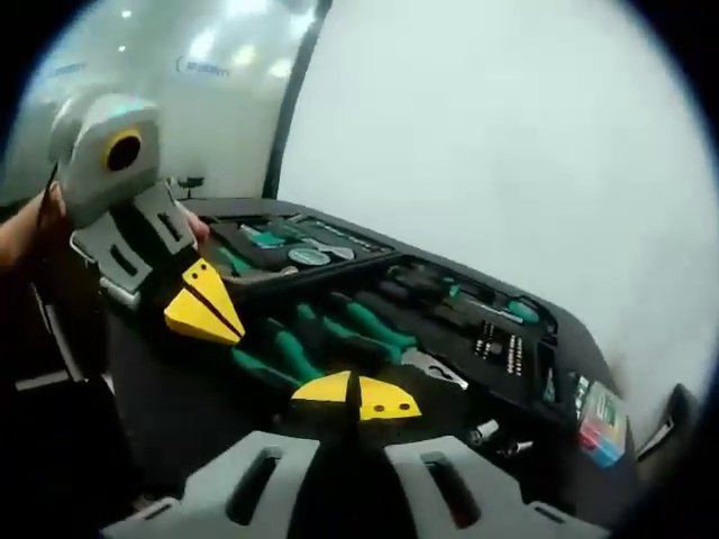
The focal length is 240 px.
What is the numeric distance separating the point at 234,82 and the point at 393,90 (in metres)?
0.638

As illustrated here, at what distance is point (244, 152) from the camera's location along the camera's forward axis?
0.856m

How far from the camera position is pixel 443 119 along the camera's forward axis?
0.557 m

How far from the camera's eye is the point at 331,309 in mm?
212

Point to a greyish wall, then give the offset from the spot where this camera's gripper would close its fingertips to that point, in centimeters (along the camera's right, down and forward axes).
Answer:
[214,124], offset (-57.6, -62.7, 55.3)

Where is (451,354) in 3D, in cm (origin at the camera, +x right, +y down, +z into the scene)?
(7.8, 7.1, 17.8)

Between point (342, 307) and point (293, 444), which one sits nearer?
point (293, 444)

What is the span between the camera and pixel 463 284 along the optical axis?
364mm

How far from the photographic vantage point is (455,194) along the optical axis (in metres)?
0.590

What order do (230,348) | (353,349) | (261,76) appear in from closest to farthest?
(230,348) < (353,349) < (261,76)

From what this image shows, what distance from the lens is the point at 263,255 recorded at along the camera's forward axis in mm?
278

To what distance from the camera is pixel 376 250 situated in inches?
16.04

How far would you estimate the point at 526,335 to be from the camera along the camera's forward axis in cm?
22.6

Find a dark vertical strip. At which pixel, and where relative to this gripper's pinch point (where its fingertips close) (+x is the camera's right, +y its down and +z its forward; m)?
(294, 96), offset (-0.297, -0.850, 0.724)

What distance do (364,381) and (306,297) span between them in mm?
133

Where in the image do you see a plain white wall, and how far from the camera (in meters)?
(494, 146), 0.491 meters

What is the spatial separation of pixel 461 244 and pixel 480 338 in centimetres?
45.4

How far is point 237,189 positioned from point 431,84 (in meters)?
0.876

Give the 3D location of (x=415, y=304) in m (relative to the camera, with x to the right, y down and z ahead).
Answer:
(0.063, 0.039, 0.251)

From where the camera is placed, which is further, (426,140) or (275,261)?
(426,140)
